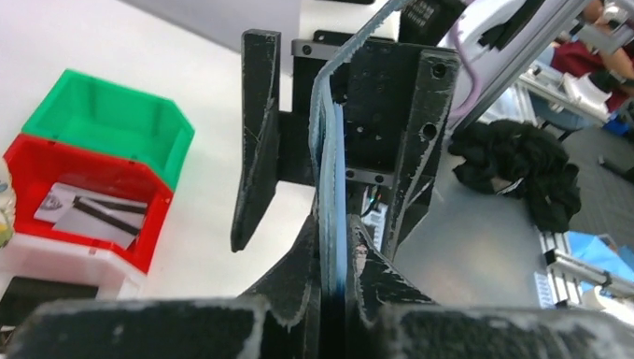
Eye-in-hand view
Comparing the green bin @ column 162, row 144 and the spot at pixel column 613, row 69, the more distant object is the spot at pixel column 613, row 69.
The z-distance from the camera to the spot at pixel column 43, row 123 is 51 cm.
The distance between the lens and the spot at pixel column 519, row 179 is 86 cm.
Comparing how far the spot at pixel column 613, row 307 and the spot at pixel column 441, row 61 are from the camera, the nearer is the spot at pixel column 441, row 61.
Between the green bin @ column 162, row 144 and the spot at pixel column 396, row 136, the distance is 48 cm.
